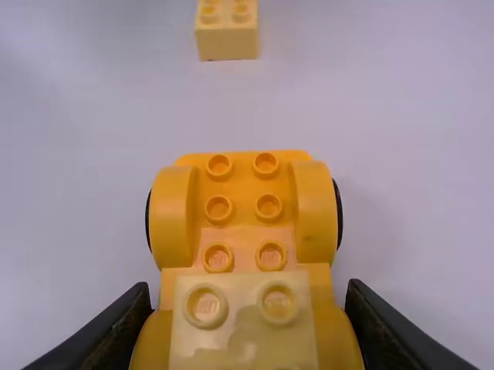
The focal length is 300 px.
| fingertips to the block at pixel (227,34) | 12.4 cm |
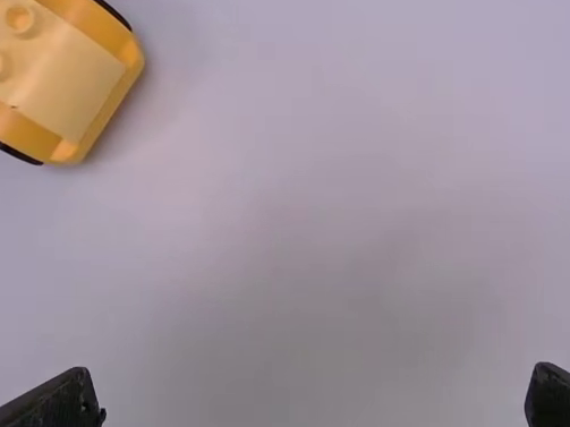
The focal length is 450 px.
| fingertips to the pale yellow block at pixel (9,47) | 13.3 cm |
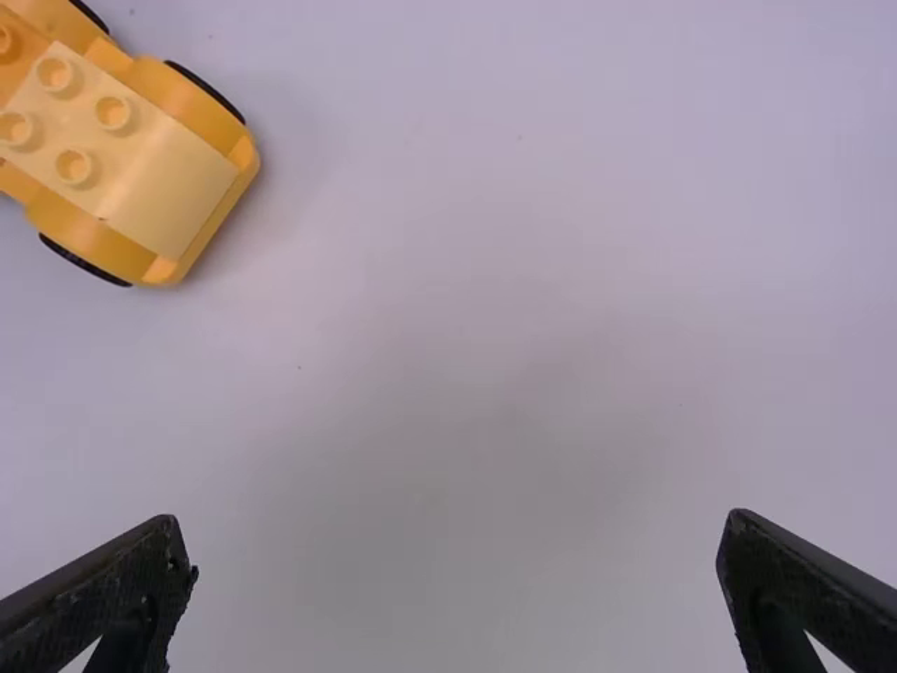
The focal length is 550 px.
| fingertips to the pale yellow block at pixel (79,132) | 13.1 cm |
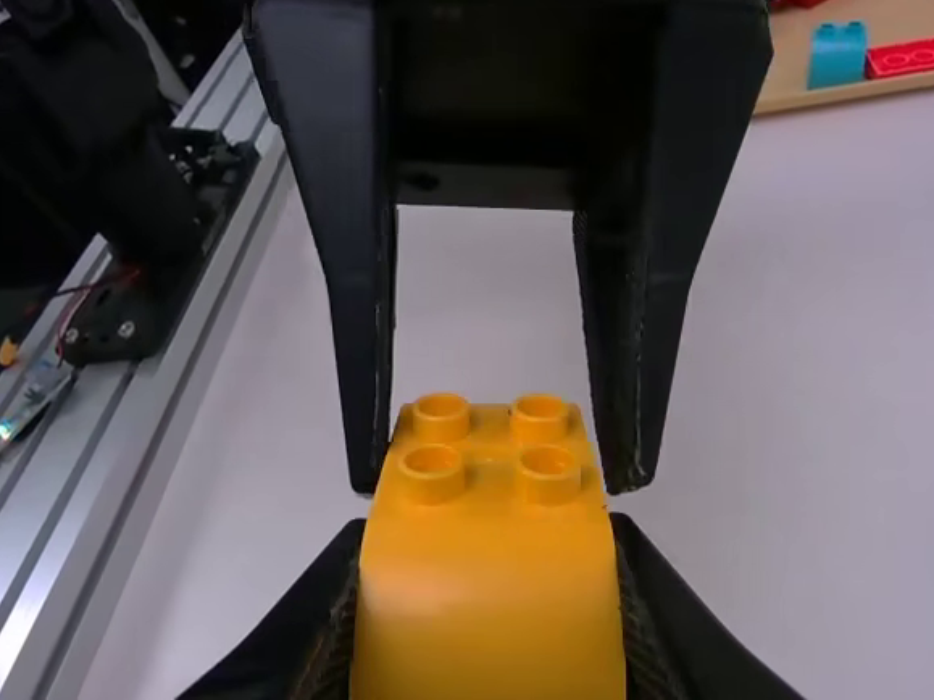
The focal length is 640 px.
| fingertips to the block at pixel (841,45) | 44.0 cm |
